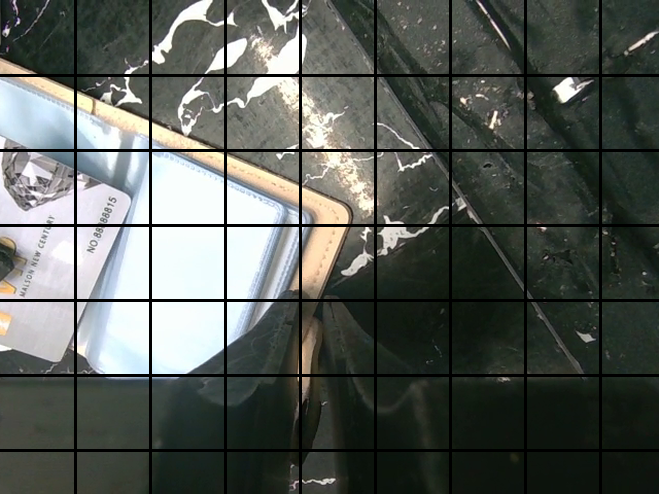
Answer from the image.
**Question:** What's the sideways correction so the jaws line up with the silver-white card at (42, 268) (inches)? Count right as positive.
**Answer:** -4.0

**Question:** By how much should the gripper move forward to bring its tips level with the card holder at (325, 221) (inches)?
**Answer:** 0.8

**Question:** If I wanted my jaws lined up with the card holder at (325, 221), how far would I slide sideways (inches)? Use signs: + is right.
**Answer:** 0.2

